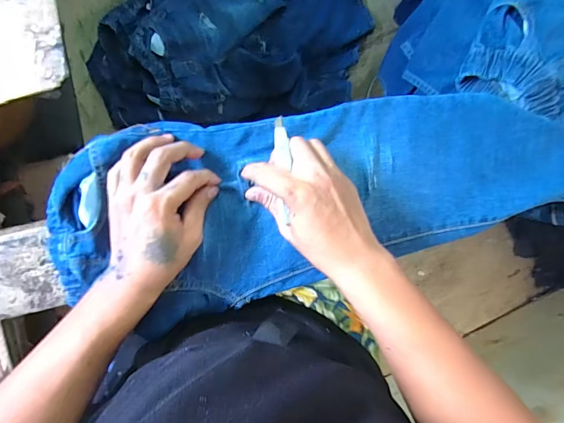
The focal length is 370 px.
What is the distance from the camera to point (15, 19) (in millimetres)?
373

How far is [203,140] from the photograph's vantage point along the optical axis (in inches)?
15.33

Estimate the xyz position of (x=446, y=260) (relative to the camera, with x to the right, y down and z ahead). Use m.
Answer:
(0.621, 0.189, 1.432)

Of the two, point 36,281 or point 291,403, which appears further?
point 36,281

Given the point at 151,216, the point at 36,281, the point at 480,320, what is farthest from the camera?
the point at 480,320

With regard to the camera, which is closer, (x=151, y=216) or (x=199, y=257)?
(x=151, y=216)

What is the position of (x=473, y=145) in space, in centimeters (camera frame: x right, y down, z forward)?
(21.4, -7.5, 43.0)

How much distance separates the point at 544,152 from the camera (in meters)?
0.45

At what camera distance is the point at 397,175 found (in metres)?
0.43

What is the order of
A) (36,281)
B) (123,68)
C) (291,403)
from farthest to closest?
(123,68) → (36,281) → (291,403)

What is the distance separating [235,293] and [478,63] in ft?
1.82

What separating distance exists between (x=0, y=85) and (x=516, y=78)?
72.0cm

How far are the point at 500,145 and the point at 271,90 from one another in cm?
86.7

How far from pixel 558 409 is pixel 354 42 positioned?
1290mm

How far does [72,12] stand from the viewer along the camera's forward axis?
1.16m

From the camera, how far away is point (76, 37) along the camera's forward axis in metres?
1.16

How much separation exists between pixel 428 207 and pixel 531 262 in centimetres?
133.6

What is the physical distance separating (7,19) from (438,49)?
0.71 metres

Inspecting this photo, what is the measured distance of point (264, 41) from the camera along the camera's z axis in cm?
112.0

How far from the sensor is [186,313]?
0.40 meters

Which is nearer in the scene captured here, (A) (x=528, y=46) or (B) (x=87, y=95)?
(A) (x=528, y=46)

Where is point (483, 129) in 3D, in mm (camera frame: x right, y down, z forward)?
(225, -91, 428)

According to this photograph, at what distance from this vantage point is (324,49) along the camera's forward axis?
1.24 m
